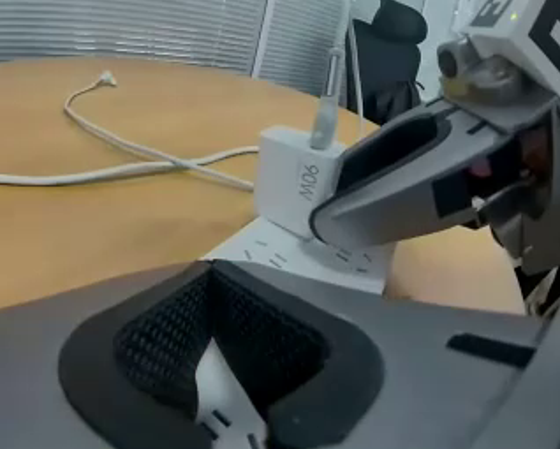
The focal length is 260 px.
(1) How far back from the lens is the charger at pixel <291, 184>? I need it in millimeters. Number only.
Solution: 168
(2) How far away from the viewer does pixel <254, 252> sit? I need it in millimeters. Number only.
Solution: 159
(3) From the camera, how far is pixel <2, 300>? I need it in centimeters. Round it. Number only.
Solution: 10
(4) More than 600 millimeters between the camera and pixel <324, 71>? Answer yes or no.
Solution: Yes.
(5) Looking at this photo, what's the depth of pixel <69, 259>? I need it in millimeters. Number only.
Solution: 131
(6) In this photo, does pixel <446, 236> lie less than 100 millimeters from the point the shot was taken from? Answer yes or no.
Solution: No.
